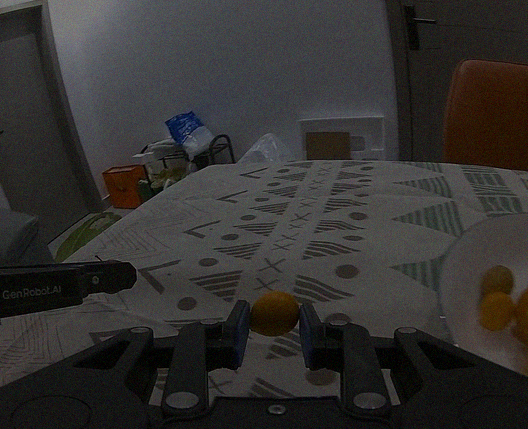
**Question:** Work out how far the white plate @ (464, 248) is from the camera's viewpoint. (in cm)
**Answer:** 19.4

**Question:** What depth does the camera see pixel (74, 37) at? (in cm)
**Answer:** 205.9

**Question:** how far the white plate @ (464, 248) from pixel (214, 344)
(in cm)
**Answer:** 18.8

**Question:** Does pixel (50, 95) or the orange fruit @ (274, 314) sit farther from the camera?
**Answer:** pixel (50, 95)

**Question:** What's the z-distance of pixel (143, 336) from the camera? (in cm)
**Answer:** 8.3

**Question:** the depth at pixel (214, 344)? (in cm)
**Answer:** 9.2

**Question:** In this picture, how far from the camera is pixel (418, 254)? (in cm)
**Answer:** 24.6

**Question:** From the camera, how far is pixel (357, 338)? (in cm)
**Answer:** 8.4

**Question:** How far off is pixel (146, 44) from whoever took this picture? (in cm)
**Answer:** 184.9

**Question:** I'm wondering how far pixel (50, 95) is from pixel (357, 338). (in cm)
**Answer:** 293.7

